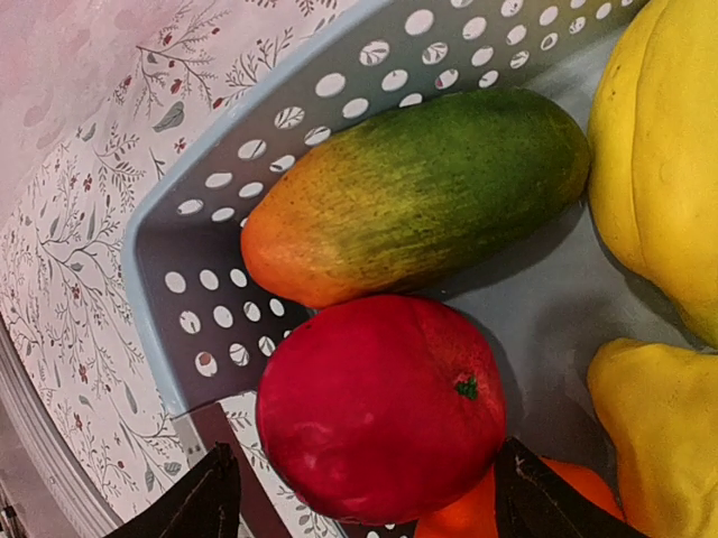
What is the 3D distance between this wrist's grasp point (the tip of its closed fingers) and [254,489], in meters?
0.04

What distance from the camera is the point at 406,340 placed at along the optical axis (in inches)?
3.64

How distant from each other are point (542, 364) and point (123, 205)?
280mm

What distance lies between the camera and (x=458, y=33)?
0.09 metres

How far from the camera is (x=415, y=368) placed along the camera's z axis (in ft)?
0.29

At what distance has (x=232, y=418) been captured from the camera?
0.20 metres

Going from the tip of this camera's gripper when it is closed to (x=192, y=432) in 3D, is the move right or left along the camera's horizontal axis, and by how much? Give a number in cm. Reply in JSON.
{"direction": "left", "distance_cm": 4.9}

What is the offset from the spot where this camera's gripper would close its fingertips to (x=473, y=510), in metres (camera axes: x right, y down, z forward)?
(0.033, 0.021, 0.002)

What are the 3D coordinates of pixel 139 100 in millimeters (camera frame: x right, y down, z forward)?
(-170, -128, 242)

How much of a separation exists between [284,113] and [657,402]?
13.6 centimetres

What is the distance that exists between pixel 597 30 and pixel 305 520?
0.27 metres

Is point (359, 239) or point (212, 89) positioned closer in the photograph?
point (359, 239)

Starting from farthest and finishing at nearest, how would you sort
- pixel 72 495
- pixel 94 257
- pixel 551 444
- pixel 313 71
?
pixel 72 495
pixel 94 257
pixel 551 444
pixel 313 71

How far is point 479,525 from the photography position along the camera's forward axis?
92mm

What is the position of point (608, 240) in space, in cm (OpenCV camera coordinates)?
(8.0, -0.8, 10.6)

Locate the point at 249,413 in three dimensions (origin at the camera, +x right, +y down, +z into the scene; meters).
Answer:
(-0.060, 0.080, 0.192)

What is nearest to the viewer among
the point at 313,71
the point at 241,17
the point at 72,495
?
the point at 313,71

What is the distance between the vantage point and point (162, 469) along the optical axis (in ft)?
0.74

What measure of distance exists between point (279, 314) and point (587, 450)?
0.14 m

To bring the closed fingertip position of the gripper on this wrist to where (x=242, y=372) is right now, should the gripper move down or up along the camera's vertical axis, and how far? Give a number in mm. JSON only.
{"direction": "up", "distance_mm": 17}

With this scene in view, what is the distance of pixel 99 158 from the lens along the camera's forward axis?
26.3cm

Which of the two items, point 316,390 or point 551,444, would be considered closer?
point 316,390

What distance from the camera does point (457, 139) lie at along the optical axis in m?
0.09

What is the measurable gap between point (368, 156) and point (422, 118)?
0.02 m

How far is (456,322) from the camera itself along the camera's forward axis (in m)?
0.10

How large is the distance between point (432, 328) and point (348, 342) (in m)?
0.02

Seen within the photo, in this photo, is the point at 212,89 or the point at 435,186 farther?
the point at 212,89
